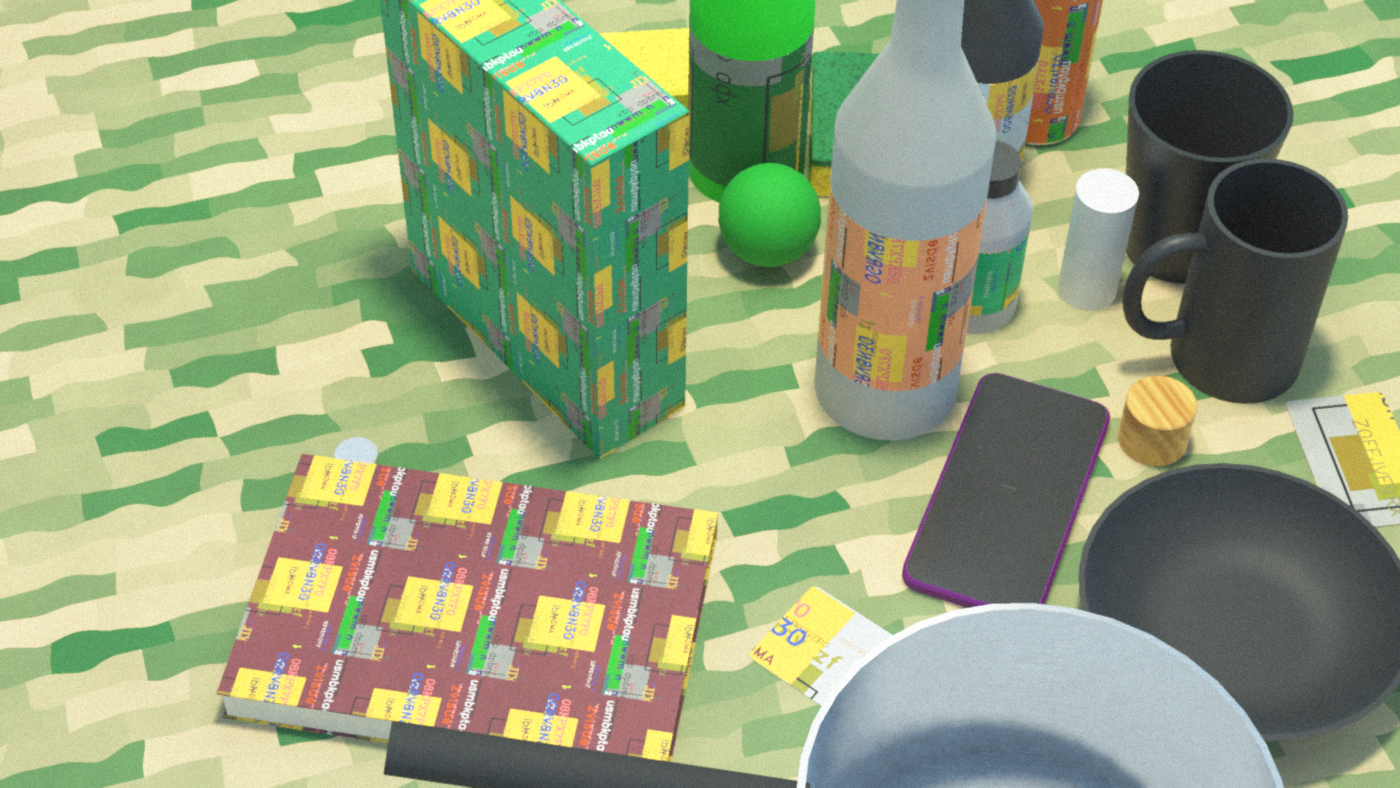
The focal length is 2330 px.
Say whether the cup near <1197, 122> is located less than 60 centimeters from the camera that shot this. Format: JSON
Answer: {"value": false}
how far away is the point at <600, 675> from the coin near <357, 450>
(in cm) Format: JSON
Answer: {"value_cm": 19.9}
Range to the bowl near <1255, 590> in cm? Format: JSON
Answer: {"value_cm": 115.2}
Estimate the camera's range to the point at <523, 257>. (in cm) Format: JSON
Answer: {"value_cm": 115.4}
Could you estimate how far the coin near <357, 450> is from the camera in cm? Format: JSON
Answer: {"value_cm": 120.4}
Say the depth of the cylinder near <1157, 420>. (in cm) Format: JSON
Answer: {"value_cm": 118.6}
